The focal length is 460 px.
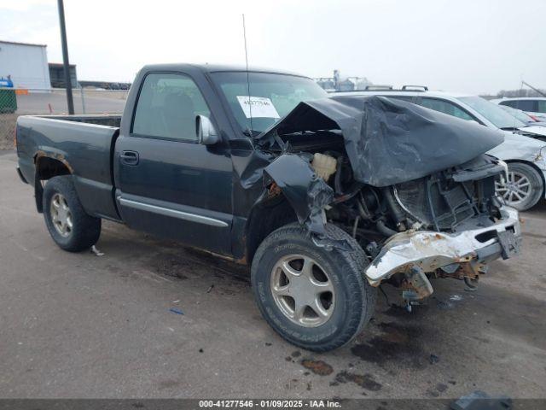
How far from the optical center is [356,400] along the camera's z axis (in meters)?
2.65

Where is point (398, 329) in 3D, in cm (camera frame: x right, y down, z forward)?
(95, 94, 345)

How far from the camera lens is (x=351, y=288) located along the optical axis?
282cm

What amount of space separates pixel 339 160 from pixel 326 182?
20cm

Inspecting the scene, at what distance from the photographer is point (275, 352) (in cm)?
313

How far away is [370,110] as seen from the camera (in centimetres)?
309

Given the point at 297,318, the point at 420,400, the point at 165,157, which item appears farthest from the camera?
the point at 165,157

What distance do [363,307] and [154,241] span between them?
10.8 ft

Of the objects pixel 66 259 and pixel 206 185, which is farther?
pixel 66 259

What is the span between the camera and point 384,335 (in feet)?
11.0

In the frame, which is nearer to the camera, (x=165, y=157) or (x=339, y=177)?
(x=339, y=177)

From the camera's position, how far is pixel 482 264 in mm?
2957

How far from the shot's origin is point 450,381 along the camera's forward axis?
111 inches

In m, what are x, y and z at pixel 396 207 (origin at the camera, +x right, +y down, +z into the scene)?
(0.81, 0.02, 3.01)

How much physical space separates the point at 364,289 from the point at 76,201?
3260 millimetres

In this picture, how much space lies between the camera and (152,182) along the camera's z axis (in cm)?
388

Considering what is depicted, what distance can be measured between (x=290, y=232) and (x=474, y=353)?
4.99 feet

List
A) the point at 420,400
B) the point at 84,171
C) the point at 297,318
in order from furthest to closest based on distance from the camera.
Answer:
the point at 84,171
the point at 297,318
the point at 420,400

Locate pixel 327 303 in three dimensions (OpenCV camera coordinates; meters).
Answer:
(0.38, 0.70, 3.24)

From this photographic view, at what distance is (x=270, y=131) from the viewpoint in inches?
128

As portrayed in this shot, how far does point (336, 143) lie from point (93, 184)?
2410 mm

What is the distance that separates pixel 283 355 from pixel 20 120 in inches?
168

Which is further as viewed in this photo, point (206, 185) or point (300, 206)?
point (206, 185)
